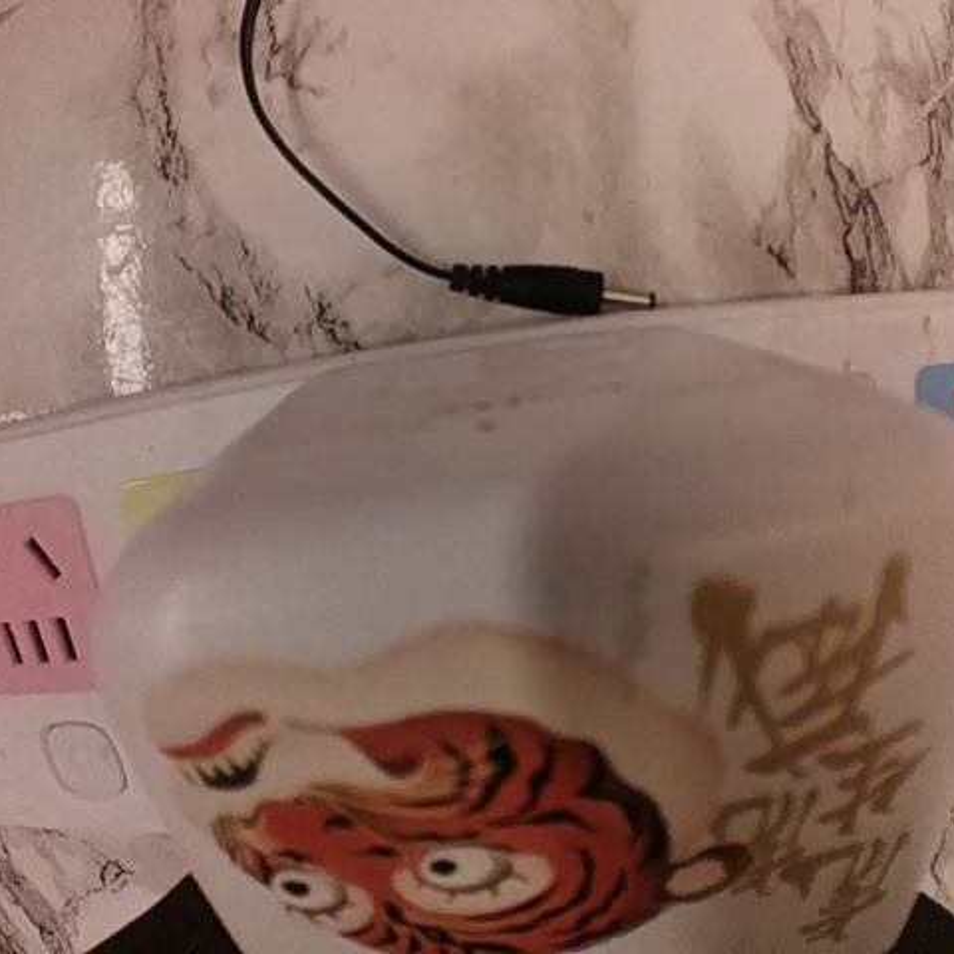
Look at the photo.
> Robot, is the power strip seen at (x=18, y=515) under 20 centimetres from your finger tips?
yes
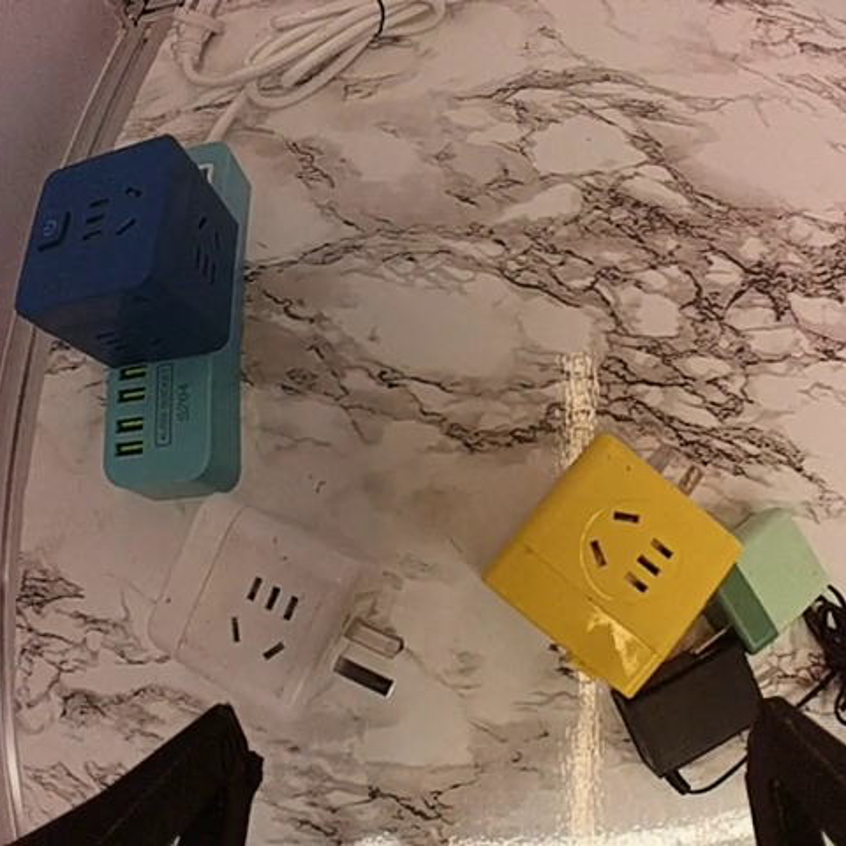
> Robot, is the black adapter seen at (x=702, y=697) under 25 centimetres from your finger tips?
yes
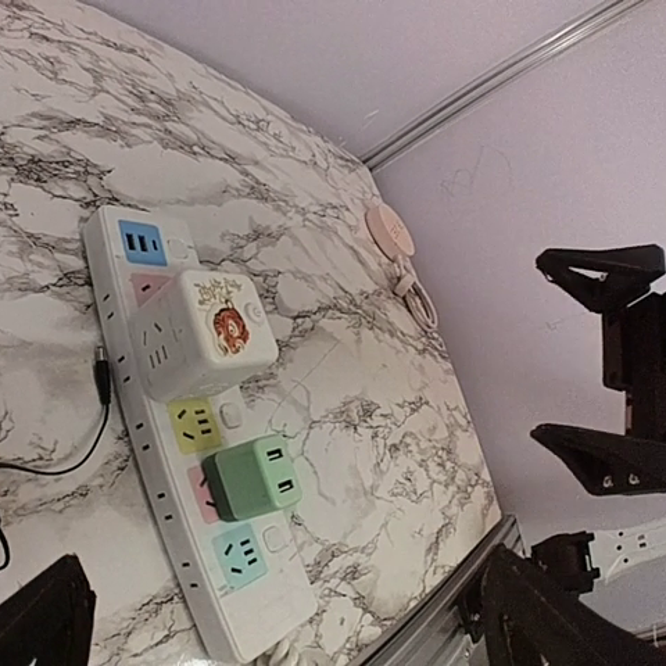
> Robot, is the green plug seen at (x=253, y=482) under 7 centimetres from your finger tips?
no
